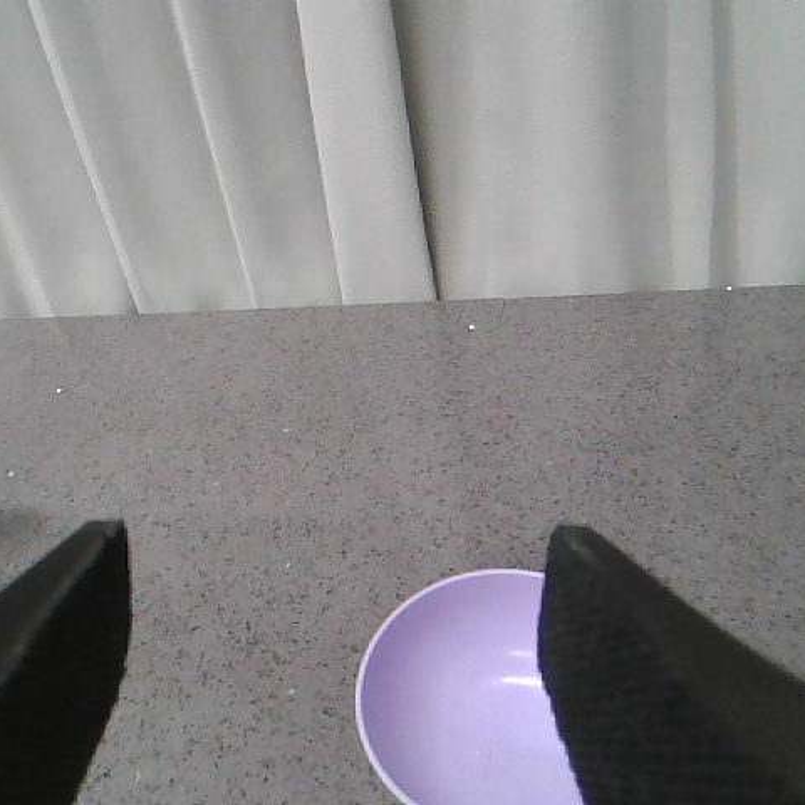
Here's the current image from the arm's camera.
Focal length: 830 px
Input: Identify whether the lavender bowl at (455, 721) is left or right of the gripper in the image. Reply in plain English.
Output: Going by the photo, right.
Input: In the eye-in-hand camera, how far vertically is the lavender bowl at (455, 721) from the gripper's approach line? Answer in millimeters. Reply in plain English.
Output: A correction of 226 millimeters down.
Input: Forward gap along the approach axis between gripper tips and the lavender bowl at (455, 721)? Answer in millimeters. Reply in plain English.
Output: That'd be 211 millimeters.
